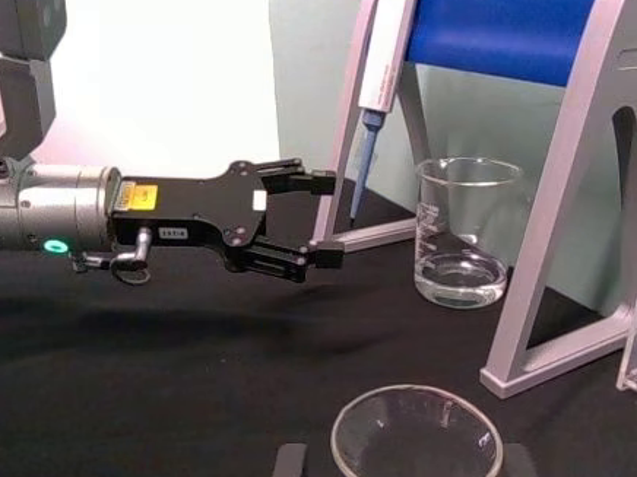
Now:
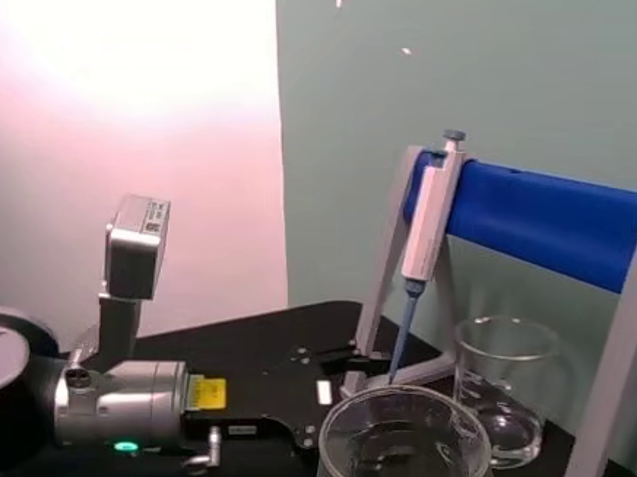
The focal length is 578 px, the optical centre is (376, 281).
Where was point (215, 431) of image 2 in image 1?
[144, 231]
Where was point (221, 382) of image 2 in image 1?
[152, 188]
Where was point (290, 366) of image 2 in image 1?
[227, 178]
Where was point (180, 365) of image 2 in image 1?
[107, 167]
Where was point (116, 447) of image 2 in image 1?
[45, 246]
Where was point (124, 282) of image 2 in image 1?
[9, 33]
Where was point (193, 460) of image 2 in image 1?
[120, 256]
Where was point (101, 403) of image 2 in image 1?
[23, 196]
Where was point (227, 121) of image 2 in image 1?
out of view
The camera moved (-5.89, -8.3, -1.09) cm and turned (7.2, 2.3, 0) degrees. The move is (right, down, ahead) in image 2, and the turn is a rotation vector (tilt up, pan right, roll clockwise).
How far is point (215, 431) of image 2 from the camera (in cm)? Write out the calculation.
Same point in image 1: (144, 231)
Lens distortion: small
Without the rotation = (144, 231) rotated by (-7.2, -2.3, 0) degrees = (117, 304)
Parallax in y = 304 - 431 = -127 px
Pixels from centre = 304 - 281 = 23 px
Depth = (focal length × move down - pixels from centre × move ahead) / parallax = (578 × (-8.3) - 23 × (-1.09)) / (-127) = (-4797.4 - (-25.07)) / (-127) = -4772.33 / (-127) = 37.6 cm
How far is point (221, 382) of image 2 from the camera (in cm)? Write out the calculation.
Same point in image 1: (152, 188)
Lens distortion: small
Without the rotation = (152, 188) rotated by (-7.2, -2.3, 0) degrees = (128, 261)
Parallax in y = 261 - 382 = -121 px
Pixels from centre = 261 - 281 = -20 px
Depth = (focal length × move down - pixels from centre × move ahead) / parallax = (578 × (-8.3) - (-20) × (-1.09)) / (-121) = (-4797.4 - 21.8) / (-121) = -4819.2 / (-121) = 39.8 cm
